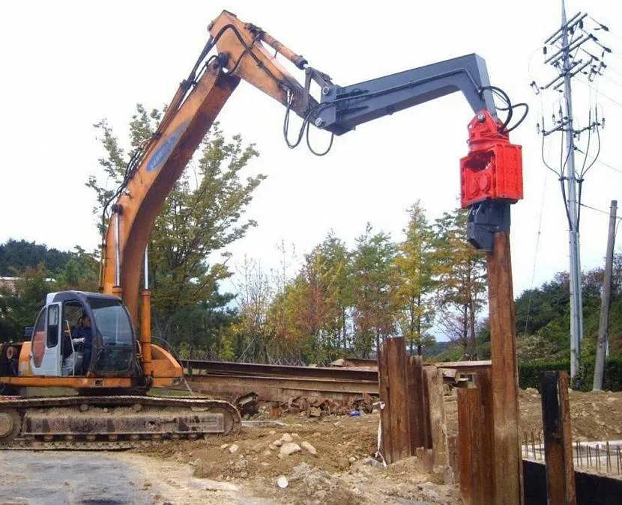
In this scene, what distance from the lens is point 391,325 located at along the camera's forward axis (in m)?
29.5

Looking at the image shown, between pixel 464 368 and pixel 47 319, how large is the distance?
7.19 metres

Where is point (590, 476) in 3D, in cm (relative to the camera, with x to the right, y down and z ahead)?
(308, 246, 795)

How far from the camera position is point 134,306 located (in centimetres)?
1150

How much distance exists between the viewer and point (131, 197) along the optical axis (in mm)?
11656

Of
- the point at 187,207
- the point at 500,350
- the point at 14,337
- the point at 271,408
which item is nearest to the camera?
the point at 500,350

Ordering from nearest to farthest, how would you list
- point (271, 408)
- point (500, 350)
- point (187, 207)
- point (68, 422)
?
point (500, 350) → point (68, 422) → point (271, 408) → point (187, 207)

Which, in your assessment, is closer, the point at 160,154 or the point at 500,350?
the point at 500,350

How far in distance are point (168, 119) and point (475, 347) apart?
2099 cm

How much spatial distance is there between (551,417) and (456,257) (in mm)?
20606

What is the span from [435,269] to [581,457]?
19478mm

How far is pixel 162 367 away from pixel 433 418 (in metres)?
4.59

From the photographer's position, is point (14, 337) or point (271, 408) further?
point (14, 337)

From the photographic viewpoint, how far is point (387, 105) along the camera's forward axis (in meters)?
8.70

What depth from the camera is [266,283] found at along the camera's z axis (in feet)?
87.6

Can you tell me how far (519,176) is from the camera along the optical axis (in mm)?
6750

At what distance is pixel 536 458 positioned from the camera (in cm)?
887

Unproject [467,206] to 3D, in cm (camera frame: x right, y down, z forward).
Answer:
(149, -44, 689)

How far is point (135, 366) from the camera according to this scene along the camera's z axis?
34.4 ft

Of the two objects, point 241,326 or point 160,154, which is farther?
point 241,326

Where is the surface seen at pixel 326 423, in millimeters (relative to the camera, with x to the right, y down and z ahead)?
(250, 2781, 11766)

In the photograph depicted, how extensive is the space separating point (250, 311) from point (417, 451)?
704 inches

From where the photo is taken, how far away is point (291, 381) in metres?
13.8
